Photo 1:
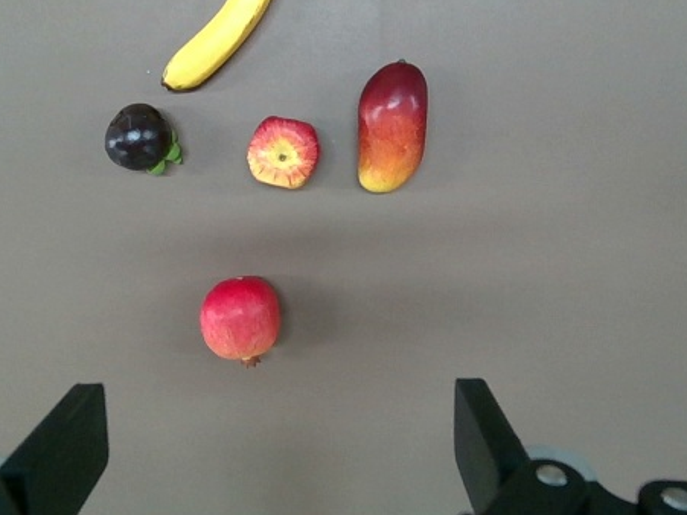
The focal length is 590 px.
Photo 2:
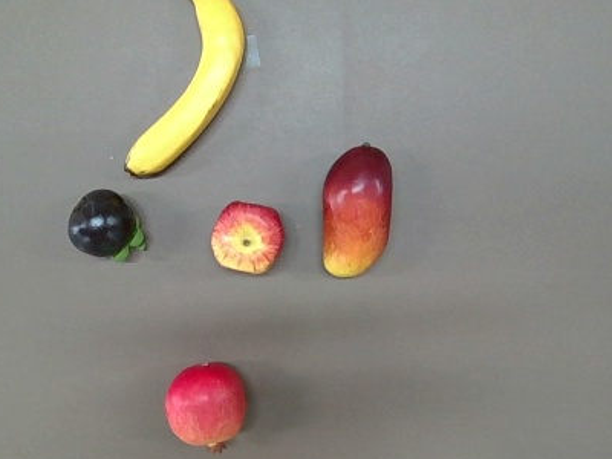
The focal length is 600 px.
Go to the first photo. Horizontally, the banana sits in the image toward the left.
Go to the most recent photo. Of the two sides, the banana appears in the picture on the left.
